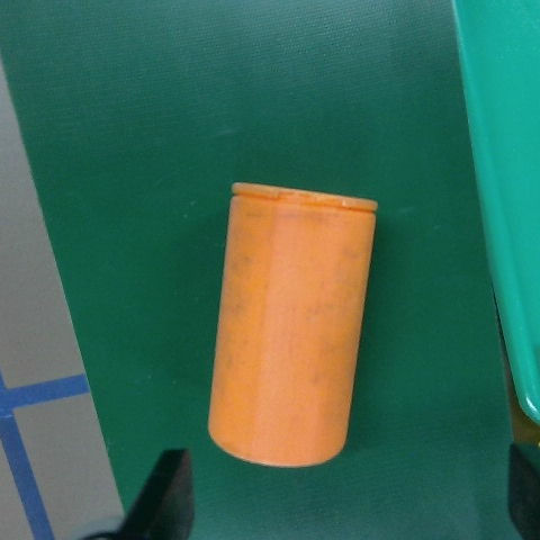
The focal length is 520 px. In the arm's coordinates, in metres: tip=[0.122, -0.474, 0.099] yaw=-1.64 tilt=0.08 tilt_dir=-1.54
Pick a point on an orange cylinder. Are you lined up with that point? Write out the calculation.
Orange cylinder: at (299, 244)
Spot straight below the gripper: (344, 452)
Error right in the image: about -0.014 m
Error up in the image: about 0.066 m
Image right, in the arm's axes = (cos(yaw), sin(yaw)) = (cos(-1.64), sin(-1.64)) = (-0.069, -0.998)
Image up, in the arm's axes = (-sin(yaw), cos(yaw)) = (0.998, -0.069)
Move = error right * image right + error up * image up = -0.014 * (-0.069, -0.998) + 0.066 * (0.998, -0.069) = (0.067, 0.009) m
Target = tip + move = (0.122, -0.474) + (0.067, 0.009) = (0.189, -0.465) m
Distance to move = sqrt(0.067^2 + 0.009^2) = 0.068 m
Lined up (within 0.02 m)? 0.068 >= 0.02, so no
